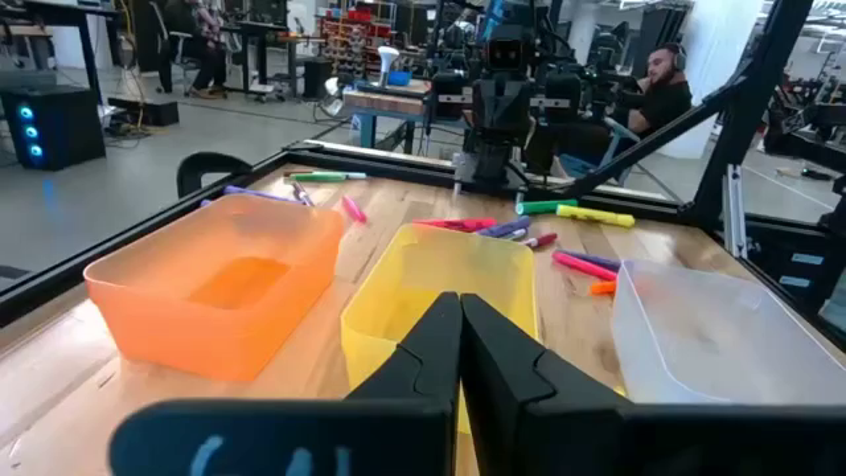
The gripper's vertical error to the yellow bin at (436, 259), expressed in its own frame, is 4.2 in down.
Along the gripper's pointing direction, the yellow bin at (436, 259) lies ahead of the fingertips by 11.8 in.
